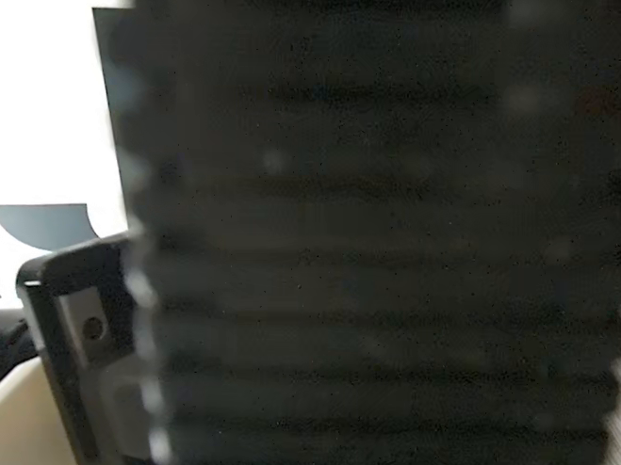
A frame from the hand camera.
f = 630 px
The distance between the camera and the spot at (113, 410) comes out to 16 cm.
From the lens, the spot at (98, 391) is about 16 cm away.
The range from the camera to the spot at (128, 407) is 15 cm.
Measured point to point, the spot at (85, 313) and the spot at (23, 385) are 2 cm apart.
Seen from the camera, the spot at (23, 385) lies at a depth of 17 cm.
